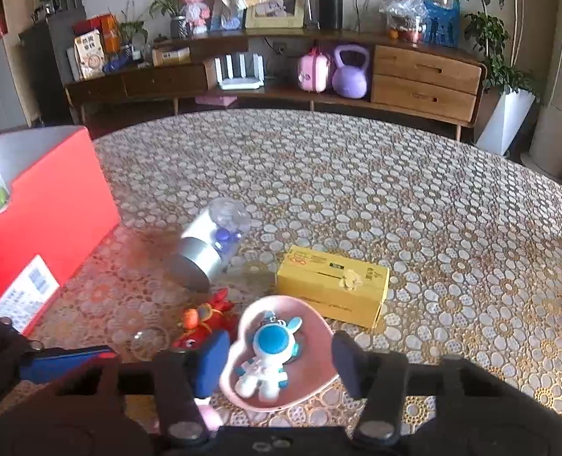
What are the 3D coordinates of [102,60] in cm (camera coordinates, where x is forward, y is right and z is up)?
(180.9, -123.8, 121.6)

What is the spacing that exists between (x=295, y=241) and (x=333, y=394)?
0.137 m

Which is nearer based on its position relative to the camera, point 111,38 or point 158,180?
point 158,180

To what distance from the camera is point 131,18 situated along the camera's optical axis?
5.670 ft

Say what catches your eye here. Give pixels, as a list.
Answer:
- pink bowl (324,330)

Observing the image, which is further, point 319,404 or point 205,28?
point 205,28

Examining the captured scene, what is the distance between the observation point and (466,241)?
10.66 inches

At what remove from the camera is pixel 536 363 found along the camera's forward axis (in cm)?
17.1

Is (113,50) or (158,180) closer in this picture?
(158,180)

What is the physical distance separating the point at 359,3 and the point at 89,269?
5.948 ft

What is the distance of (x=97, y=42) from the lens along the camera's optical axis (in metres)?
1.714

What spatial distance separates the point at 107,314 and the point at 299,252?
157mm

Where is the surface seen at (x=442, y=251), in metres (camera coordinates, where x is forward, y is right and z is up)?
(0.261, 0.142, -0.019)

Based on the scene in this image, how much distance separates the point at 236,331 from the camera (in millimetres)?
202

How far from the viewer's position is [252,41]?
5.223ft

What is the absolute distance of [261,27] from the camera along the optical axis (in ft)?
5.198

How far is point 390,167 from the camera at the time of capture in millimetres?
365

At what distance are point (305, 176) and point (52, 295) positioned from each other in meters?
0.282
